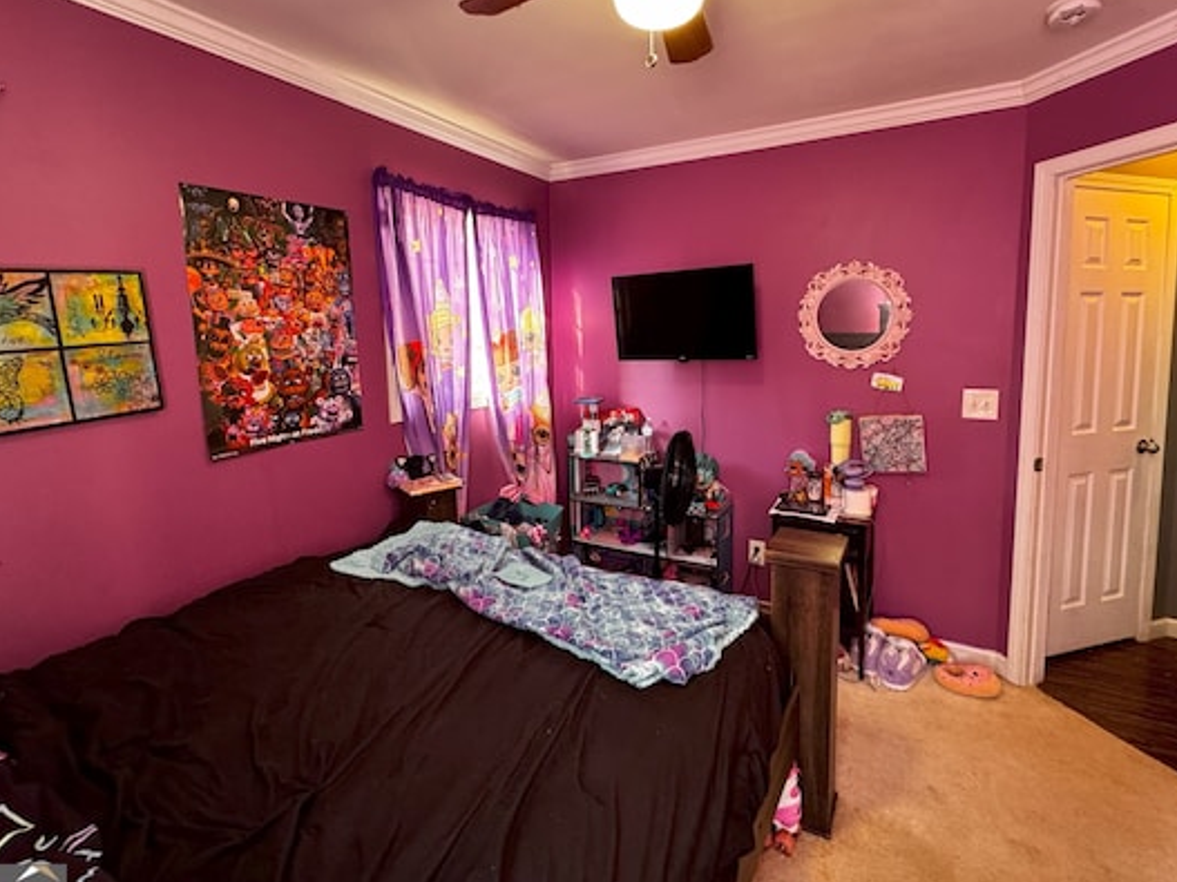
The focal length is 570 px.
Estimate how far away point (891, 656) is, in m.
2.62
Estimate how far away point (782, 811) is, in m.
1.73
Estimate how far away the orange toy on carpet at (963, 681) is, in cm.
256.3
